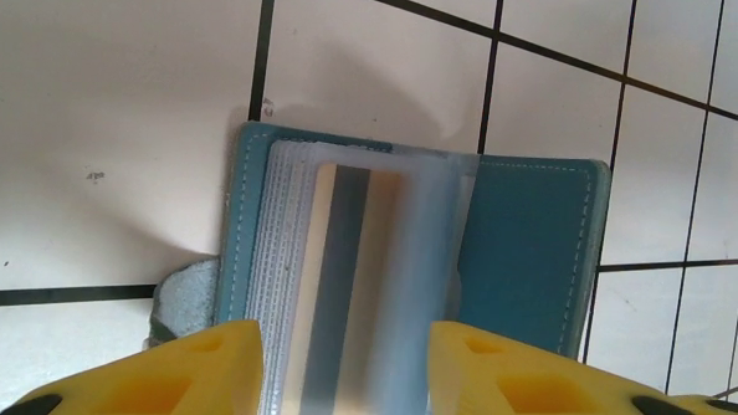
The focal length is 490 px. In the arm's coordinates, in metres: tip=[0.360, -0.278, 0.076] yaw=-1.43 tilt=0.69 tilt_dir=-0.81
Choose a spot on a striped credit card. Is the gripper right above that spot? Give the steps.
Striped credit card: at (338, 297)
Where the gripper would land: (252, 282)
Offset right in the picture: about 0.018 m
Offset up in the picture: about -0.004 m
Picture right, in the arm's axes = (cos(yaw), sin(yaw)) = (cos(-1.43), sin(-1.43)) = (0.140, -0.990)
Picture up, in the arm's axes = (-sin(yaw), cos(yaw)) = (0.990, 0.140)
Move = offset right * picture right + offset up * picture up = 0.018 * (0.140, -0.990) + (-0.004) * (0.990, 0.140) = (-0.001, -0.018) m
New position = tip + move = (0.360, -0.278) + (-0.001, -0.018) = (0.359, -0.296) m
Distance to move = sqrt((-0.001)^2 + (-0.018)^2) = 0.018 m
Lined up (within 0.02 m)? 0.018 < 0.02, so yes
